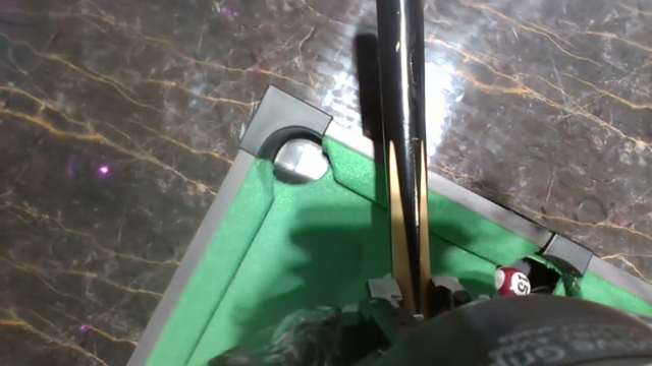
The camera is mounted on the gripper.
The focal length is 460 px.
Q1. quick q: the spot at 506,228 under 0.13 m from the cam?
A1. No

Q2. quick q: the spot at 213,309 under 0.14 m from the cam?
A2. No

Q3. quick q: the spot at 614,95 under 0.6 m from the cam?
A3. Yes

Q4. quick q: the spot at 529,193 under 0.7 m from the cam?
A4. Yes

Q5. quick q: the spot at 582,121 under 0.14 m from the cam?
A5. No

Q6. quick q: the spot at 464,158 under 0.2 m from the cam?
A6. No

